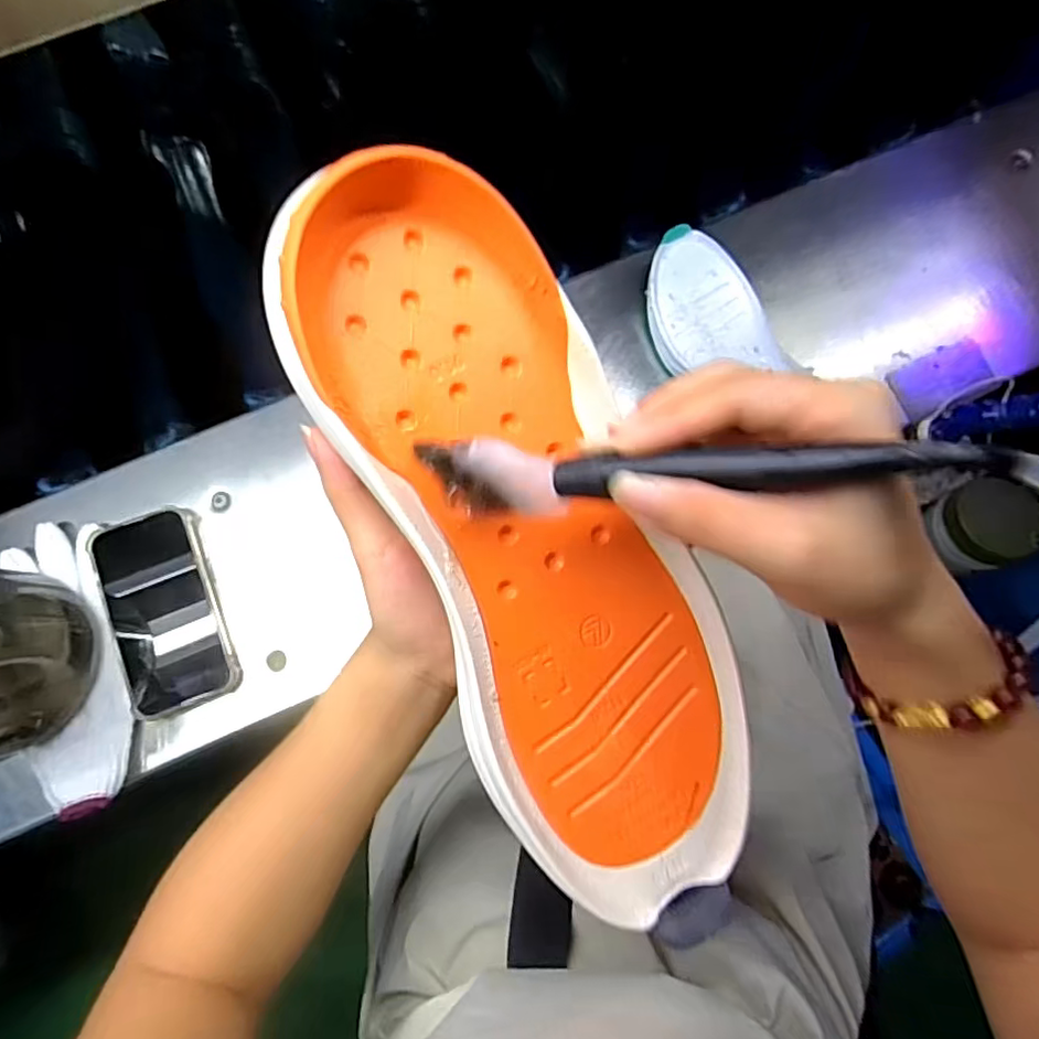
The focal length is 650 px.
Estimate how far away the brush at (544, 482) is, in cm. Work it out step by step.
Opposite edges: (436, 474), (1038, 474)
Actual size parallel to the image plane ≈ 18.4 cm
Size in pixels = 1038 − 436 = 602 px
Distance = focal length × actual size / size in pixels = 650 × 18.4 / 602 = 19.9 cm
